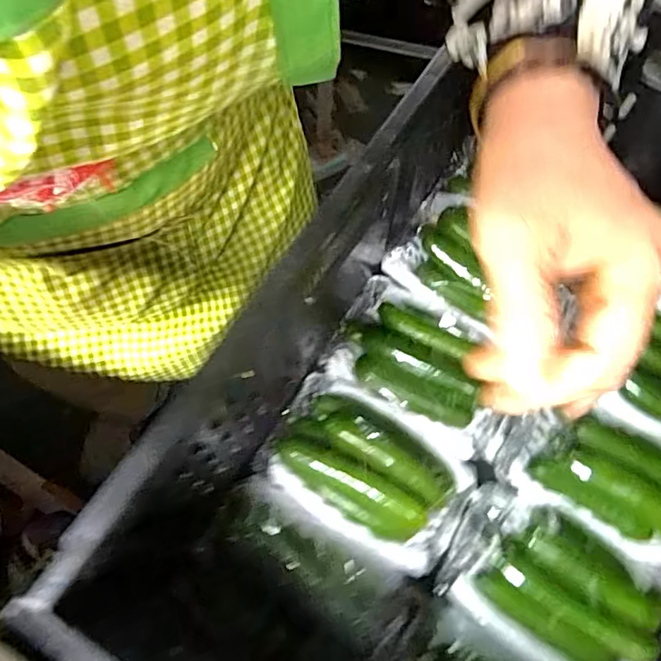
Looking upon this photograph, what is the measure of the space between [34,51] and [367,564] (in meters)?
0.422

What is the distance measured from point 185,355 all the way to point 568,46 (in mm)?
437

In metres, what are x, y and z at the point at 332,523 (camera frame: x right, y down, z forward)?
(0.002, 0.160, 0.449)

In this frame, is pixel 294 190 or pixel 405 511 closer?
pixel 405 511

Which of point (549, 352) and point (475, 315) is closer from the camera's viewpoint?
point (549, 352)

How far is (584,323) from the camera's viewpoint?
0.640 feet

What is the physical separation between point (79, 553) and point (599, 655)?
377 mm

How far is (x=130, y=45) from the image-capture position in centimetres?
15.0

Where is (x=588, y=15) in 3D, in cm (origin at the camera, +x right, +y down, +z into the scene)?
(10.2, -12.4, 21.8)

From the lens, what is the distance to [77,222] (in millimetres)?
338

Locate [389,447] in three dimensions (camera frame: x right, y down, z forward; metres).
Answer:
(0.050, 0.098, 0.452)

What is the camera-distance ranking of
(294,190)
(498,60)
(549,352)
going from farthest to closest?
(294,190)
(498,60)
(549,352)

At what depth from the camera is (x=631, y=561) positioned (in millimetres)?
449

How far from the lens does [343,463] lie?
443mm

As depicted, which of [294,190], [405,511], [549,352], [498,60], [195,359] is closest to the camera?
[549,352]

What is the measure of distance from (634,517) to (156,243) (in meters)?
0.447

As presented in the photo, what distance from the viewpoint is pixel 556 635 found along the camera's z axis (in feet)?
1.339

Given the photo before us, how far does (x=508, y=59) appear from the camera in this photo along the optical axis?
227 mm

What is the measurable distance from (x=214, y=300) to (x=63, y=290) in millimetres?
134

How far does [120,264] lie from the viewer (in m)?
0.443

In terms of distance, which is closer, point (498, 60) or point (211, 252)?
point (498, 60)

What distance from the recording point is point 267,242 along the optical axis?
494mm

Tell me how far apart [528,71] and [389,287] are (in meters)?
0.327
